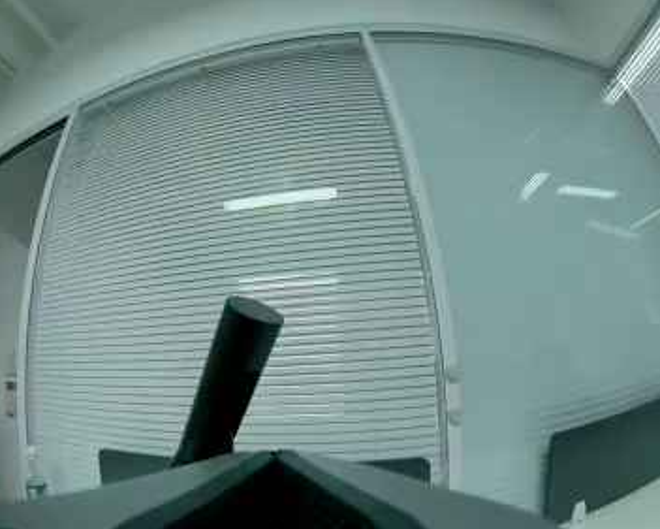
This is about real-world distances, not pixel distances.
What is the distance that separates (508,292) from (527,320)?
0.263 ft

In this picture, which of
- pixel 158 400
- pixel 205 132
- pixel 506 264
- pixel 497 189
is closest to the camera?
pixel 158 400

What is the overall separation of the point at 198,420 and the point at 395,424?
1.576 feet

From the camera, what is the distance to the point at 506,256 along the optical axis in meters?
0.666

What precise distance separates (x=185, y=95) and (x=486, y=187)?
3.276ft

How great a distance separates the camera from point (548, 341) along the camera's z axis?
59.5 centimetres

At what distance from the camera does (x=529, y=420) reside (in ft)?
1.754

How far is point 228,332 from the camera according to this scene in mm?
183

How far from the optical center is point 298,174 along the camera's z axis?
0.745 meters

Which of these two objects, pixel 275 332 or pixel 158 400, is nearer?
pixel 275 332

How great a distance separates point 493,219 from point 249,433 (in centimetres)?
78.2

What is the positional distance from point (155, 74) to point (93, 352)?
3.478 ft

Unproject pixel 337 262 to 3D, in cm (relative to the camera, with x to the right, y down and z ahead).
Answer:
(1.8, -0.5, 66.1)

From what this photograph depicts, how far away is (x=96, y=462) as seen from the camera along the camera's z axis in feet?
1.559

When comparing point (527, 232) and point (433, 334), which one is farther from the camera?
point (527, 232)

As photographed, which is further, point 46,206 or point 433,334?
point 46,206

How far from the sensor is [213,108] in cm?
84.8

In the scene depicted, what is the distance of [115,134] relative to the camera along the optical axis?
2.763 ft

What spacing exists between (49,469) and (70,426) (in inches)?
7.75

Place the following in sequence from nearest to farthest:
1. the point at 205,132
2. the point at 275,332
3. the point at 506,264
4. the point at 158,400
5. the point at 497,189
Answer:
the point at 275,332
the point at 158,400
the point at 506,264
the point at 497,189
the point at 205,132

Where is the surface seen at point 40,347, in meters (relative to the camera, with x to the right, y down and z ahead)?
(-0.891, 0.218, 0.583)

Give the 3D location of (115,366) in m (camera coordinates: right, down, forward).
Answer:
(-0.550, 0.246, 0.571)

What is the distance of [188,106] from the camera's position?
86.0 centimetres
